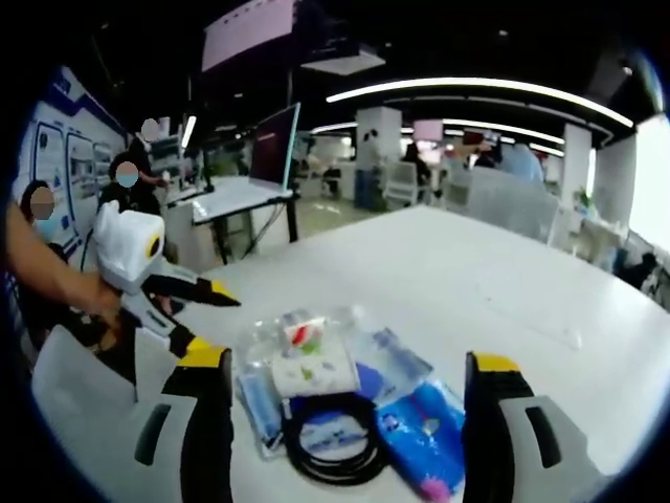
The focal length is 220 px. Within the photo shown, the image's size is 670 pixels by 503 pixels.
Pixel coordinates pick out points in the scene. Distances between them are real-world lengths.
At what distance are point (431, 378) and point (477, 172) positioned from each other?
1166 mm

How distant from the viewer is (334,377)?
0.614ft

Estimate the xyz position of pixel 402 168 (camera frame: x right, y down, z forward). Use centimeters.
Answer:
(75.0, -115.2, 270.2)

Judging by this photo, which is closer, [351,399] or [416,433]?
[416,433]

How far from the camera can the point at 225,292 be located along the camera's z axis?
252 mm

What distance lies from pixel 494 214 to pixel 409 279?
0.874m

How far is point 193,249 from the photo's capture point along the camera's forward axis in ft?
4.855

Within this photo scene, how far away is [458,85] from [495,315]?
515.4 centimetres

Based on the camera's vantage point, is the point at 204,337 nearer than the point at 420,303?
Yes

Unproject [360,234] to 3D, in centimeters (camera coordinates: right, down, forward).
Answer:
(4.7, -6.6, 68.6)

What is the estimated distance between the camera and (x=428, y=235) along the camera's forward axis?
26.79 inches

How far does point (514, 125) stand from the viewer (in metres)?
3.500

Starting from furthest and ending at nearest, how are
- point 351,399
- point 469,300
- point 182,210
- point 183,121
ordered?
point 183,121
point 182,210
point 469,300
point 351,399

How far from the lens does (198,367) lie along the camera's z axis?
7.5 cm

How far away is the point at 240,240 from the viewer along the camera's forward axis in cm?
205.4

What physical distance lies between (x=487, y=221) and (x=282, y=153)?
104.0 cm

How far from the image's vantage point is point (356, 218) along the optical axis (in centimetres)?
334.6
